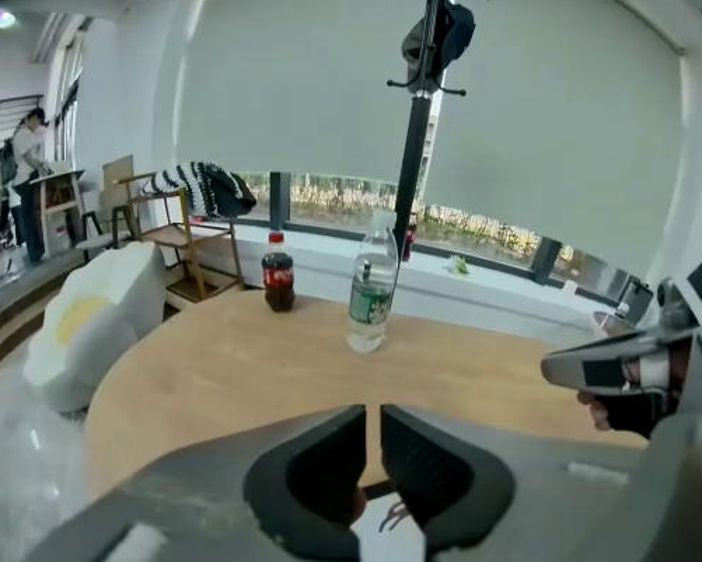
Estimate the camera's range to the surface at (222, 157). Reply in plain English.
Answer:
Approximately 1.144 metres.
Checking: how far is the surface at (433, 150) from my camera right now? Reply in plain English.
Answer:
That's 0.869 metres.
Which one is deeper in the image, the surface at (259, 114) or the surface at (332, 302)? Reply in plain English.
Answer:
The farther one is the surface at (259, 114).
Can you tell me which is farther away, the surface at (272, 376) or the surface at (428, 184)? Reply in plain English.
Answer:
The surface at (428, 184) is farther.
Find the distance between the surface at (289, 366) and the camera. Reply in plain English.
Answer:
0.300 metres from the camera.
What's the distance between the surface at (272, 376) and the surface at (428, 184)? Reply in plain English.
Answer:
I'd say 1.018 metres.
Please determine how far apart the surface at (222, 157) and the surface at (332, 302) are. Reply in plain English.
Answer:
Somewhere around 1.317 metres.
